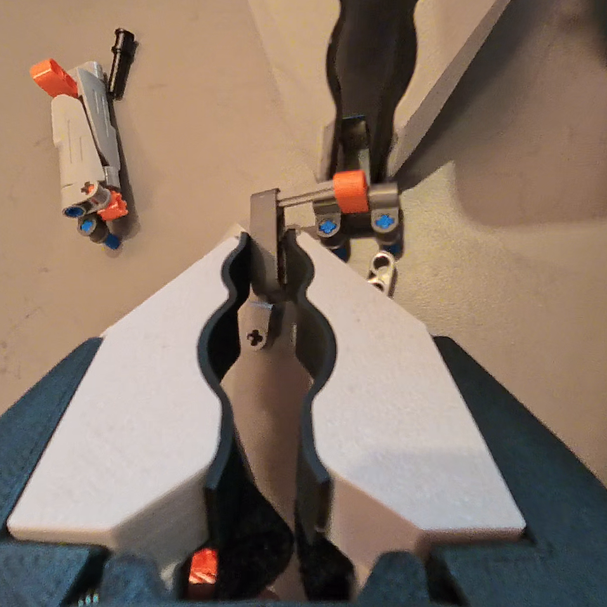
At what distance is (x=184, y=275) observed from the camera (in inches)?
4.36

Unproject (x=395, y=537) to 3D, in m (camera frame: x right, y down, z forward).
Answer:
(0.011, 0.029, 0.066)

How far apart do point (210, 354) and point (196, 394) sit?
0.046 ft

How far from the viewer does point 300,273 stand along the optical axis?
0.120m

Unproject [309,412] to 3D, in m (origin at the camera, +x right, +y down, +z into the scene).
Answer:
(0.000, 0.017, 0.080)

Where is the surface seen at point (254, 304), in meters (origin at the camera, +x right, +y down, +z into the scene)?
(-0.016, 0.000, 0.159)

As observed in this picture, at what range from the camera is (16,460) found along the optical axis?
7.0 cm

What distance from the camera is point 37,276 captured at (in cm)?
18.4

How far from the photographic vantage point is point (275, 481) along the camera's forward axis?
0.156 metres

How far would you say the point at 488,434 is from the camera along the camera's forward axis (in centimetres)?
7.8

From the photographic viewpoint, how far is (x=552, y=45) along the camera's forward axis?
156mm

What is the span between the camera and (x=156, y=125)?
0.598 feet

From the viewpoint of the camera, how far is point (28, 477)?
0.221 ft

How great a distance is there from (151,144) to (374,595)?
0.545 ft
